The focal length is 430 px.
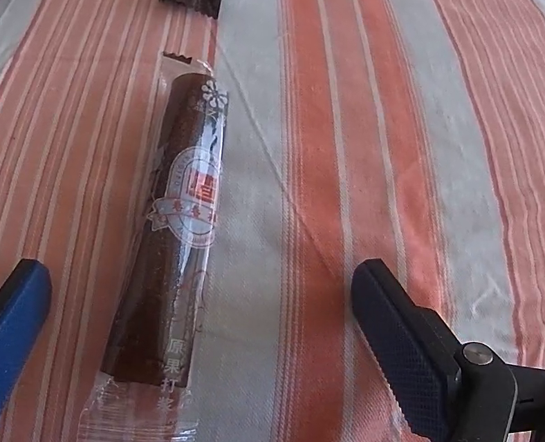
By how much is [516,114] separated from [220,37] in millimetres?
133

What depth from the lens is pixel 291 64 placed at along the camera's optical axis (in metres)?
0.155

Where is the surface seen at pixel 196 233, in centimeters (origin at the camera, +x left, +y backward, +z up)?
(2.1, -11.6, -0.4)

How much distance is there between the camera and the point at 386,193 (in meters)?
0.138

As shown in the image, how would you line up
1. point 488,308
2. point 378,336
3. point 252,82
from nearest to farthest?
point 378,336 < point 488,308 < point 252,82

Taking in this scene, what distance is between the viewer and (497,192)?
145 mm

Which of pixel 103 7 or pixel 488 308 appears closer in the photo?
pixel 488 308

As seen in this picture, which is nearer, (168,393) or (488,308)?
(168,393)

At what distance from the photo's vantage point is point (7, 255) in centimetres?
11.3

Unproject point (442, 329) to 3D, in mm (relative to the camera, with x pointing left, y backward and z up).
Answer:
(-39, -91, -26)

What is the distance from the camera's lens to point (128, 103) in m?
0.138

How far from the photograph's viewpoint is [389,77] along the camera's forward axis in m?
0.159

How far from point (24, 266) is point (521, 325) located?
156 millimetres

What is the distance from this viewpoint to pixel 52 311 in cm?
10.9

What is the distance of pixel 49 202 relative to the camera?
0.121 meters

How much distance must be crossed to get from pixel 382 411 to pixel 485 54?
0.160 meters

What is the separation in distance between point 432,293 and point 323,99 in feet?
0.255

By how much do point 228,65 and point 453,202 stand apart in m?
0.096

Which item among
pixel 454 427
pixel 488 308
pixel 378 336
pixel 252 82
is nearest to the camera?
pixel 454 427

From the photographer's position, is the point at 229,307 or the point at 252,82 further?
the point at 252,82

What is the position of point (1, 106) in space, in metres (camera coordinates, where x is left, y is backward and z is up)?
(0.100, -0.131, 0.040)

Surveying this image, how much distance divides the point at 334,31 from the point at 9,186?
14.1 cm

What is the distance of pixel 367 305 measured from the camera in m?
0.113
